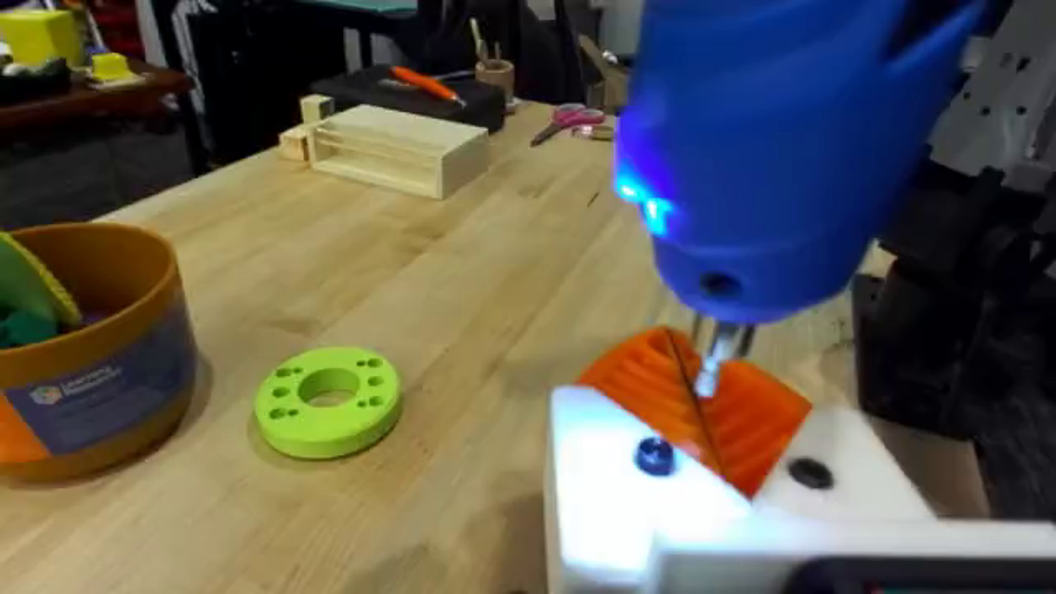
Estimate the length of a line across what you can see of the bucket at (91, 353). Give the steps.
Real span ~ 15.3 cm
Edges: (99, 223), (99, 469)
Span in pixels = 469 - 223 = 246 px
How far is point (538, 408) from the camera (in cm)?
40.1
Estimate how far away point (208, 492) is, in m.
0.331
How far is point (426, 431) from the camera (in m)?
0.378
